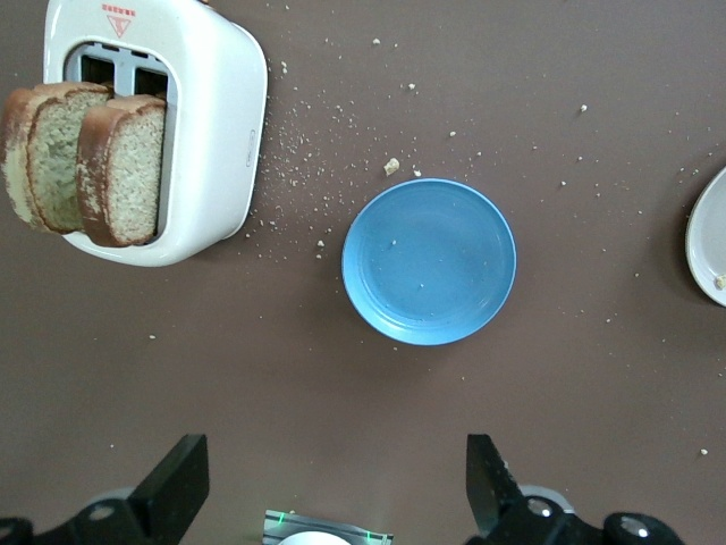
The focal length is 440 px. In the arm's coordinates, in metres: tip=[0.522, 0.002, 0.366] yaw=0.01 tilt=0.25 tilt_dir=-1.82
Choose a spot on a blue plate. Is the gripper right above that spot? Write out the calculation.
Blue plate: at (429, 254)
Spot straight below the gripper: (378, 228)
Error right in the picture ≈ 0.060 m
Error up in the picture ≈ -0.033 m
Picture right, in the arm's axes = (cos(yaw), sin(yaw)) = (cos(0.01), sin(0.01)) = (1.000, 0.010)
Picture up, in the arm's axes = (-sin(yaw), cos(yaw)) = (-0.010, 1.000)
Move = error right × picture right + error up × picture up = 0.060 × (1.000, 0.010) + (-0.033) × (-0.010, 1.000) = (0.060, -0.032) m
Goal = tip + move = (0.522, 0.002) + (0.060, -0.032) = (0.582, -0.030) m
Length of the move = √(0.060² + (-0.032)²) = 0.068 m
Lined up (within 0.02 m)? 0.068 ≥ 0.02, so no
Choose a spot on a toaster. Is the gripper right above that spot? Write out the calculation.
Toaster: at (175, 50)
Spot straight below the gripper: (378, 228)
Error right in the picture ≈ -0.141 m
Error up in the picture ≈ 0.167 m
Picture right, in the arm's axes = (cos(yaw), sin(yaw)) = (cos(0.01), sin(0.01)) = (1.000, 0.010)
Picture up, in the arm's axes = (-sin(yaw), cos(yaw)) = (-0.010, 1.000)
Move = error right × picture right + error up × picture up = -0.141 × (1.000, 0.010) + 0.167 × (-0.010, 1.000) = (-0.143, 0.166) m
Goal = tip + move = (0.522, 0.002) + (-0.143, 0.166) = (0.379, 0.168) m
Length of the move = √((-0.143)² + 0.166²) = 0.219 m
Lined up (within 0.02 m)? 0.219 ≥ 0.02, so no
